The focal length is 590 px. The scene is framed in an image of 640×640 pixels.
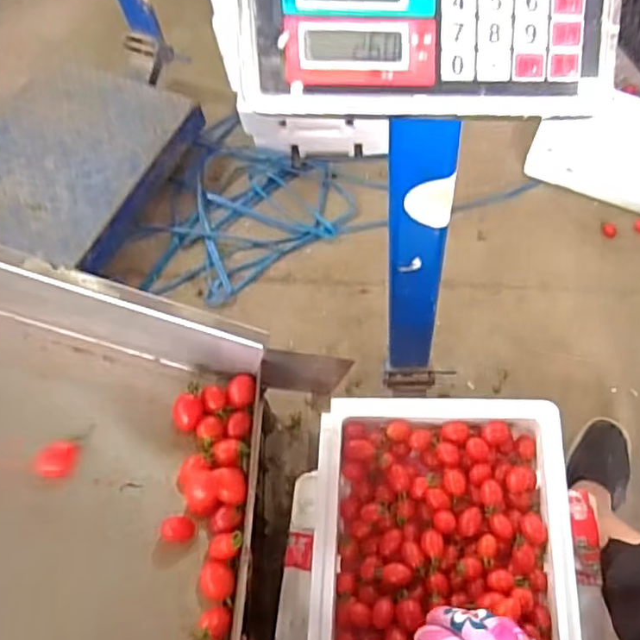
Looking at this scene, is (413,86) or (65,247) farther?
(65,247)

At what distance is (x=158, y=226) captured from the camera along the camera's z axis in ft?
3.654

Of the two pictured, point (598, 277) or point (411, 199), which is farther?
point (598, 277)

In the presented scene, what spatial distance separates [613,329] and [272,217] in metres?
0.632

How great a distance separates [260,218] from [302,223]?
74 mm

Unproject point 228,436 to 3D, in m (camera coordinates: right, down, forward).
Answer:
(-0.078, 0.105, 0.539)

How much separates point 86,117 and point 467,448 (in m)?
0.883

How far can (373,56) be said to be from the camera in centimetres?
39.7

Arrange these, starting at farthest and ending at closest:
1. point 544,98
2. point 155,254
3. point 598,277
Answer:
point 155,254, point 598,277, point 544,98

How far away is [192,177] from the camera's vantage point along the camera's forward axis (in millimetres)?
1151

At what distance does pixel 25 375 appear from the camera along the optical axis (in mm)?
540

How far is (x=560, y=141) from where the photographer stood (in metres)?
1.106

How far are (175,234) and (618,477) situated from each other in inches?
32.90

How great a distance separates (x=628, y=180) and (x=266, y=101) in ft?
2.975

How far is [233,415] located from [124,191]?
0.630m

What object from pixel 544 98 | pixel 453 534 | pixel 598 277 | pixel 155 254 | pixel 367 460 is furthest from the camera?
pixel 155 254

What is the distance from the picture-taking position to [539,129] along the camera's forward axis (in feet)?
3.650

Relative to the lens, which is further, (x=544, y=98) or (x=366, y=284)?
(x=366, y=284)

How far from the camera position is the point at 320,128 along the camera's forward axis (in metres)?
1.112

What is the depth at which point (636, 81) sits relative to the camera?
115.5 cm

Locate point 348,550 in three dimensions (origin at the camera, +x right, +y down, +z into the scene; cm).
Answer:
(3.1, 24.1, 59.7)

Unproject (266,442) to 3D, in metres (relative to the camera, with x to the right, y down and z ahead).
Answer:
(-0.076, 0.189, 0.907)

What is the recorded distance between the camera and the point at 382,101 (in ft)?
1.301
